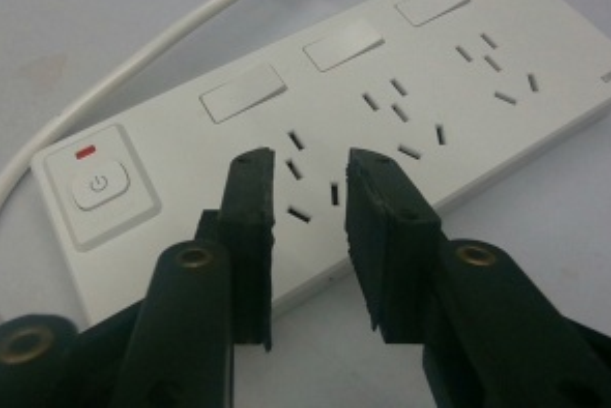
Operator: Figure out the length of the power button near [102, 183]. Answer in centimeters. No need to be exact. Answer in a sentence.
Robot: The estimated length of the power button near [102, 183] is 2 cm.
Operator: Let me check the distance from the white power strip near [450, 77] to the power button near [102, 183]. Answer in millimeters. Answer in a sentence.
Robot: The actual distance between the white power strip near [450, 77] and the power button near [102, 183] is close to 129 mm.
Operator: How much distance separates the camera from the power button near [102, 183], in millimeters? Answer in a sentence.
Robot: The camera is separated from the power button near [102, 183] by 147 mm.
